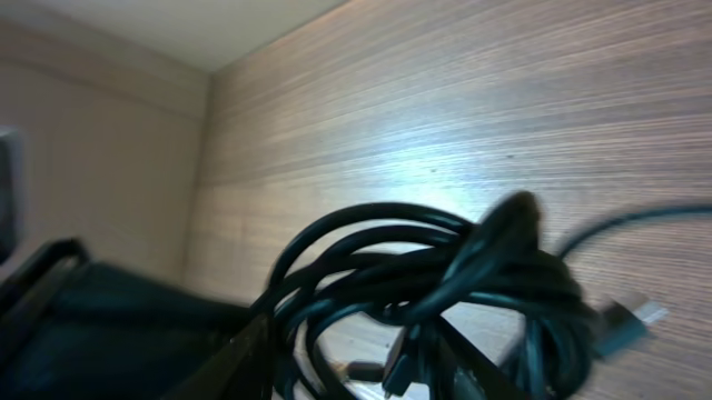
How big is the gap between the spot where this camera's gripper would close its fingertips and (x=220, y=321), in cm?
5.7

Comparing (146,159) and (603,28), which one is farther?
(146,159)

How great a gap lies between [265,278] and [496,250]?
1.787ft

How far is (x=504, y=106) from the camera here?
1.130 feet

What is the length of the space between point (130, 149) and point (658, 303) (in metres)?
0.87

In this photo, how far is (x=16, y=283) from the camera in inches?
5.09

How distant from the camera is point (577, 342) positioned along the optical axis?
99 mm

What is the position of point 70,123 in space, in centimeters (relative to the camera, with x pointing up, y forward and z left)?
(14.4, 68.3, 53.9)

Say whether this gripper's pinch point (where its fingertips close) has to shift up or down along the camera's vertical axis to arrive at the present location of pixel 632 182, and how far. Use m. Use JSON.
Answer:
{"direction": "up", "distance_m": 0.047}

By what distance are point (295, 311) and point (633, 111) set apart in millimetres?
301

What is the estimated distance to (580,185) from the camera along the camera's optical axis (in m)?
0.29

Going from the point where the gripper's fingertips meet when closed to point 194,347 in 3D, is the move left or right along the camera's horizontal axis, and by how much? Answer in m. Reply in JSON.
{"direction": "left", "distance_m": 0.052}

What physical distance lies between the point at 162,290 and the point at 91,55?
31.05 inches

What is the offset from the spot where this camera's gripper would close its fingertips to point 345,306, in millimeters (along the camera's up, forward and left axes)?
(5, 6, 2)

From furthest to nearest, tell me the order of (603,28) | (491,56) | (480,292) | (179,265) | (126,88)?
(179,265)
(126,88)
(491,56)
(603,28)
(480,292)

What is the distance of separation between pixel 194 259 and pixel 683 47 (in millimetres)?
837

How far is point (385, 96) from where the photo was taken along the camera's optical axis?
0.46m

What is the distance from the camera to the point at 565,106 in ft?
1.00

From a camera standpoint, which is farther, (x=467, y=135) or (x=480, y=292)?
(x=467, y=135)

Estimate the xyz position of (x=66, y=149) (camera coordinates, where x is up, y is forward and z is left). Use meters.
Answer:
(0.095, 0.680, 0.545)

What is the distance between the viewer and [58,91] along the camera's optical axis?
668 mm

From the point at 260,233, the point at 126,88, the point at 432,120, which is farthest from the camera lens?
the point at 126,88

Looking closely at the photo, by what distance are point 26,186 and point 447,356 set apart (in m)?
0.83

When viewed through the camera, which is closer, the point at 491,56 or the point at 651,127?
the point at 651,127

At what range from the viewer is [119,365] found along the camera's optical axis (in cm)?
10.5

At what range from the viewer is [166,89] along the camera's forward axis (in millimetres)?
796

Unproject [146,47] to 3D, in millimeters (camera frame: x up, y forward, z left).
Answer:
(325, 762, 439)
